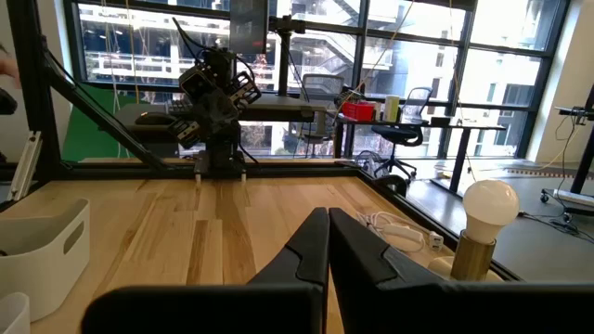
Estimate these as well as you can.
The distance from the camera to point (442, 31) is 4.18 metres.
Of point (327, 34) and the lamp at (483, 227), the shallower in depth is the lamp at (483, 227).
Straight-line distance, the lamp at (483, 227) to point (322, 64): 3.78 metres.
The 3D distance between point (421, 71) and point (521, 60) comes to 1.73 metres.
Between point (534, 60) and point (322, 64), the lens is nearest to point (322, 64).
